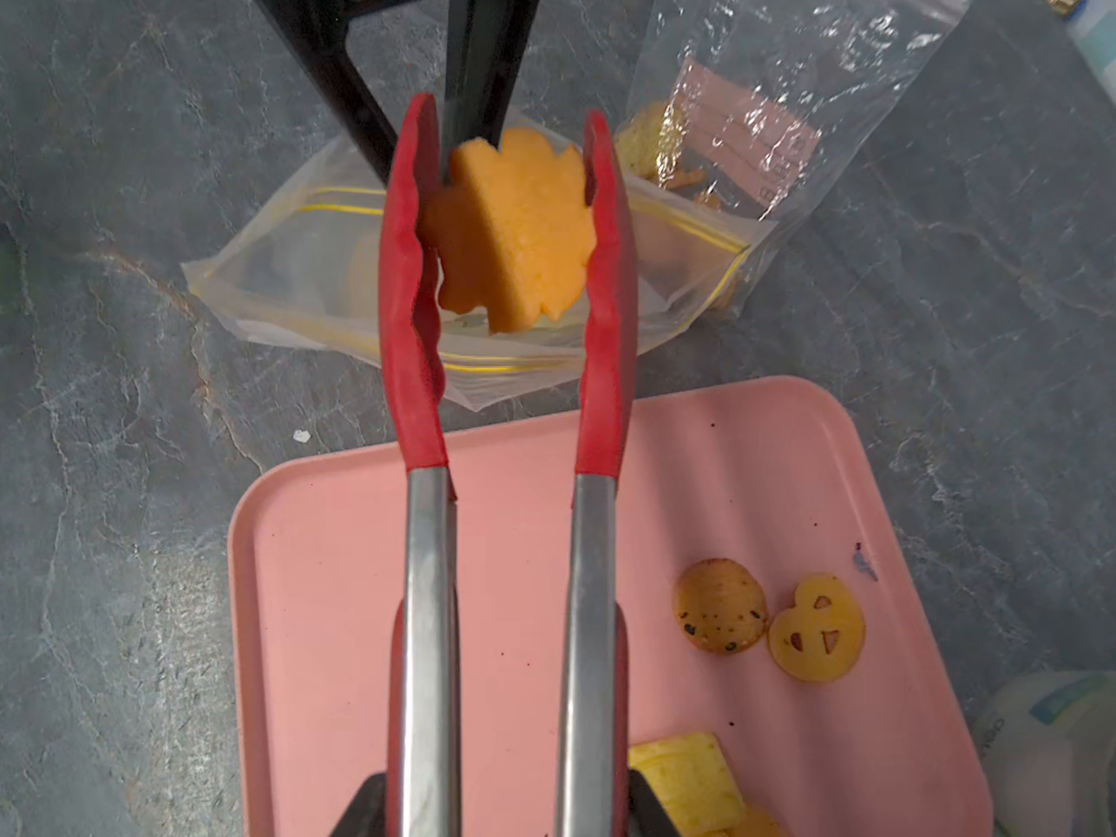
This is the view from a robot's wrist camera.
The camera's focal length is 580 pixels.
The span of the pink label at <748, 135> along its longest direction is 0.08 metres.
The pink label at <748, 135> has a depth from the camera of 0.29 metres.
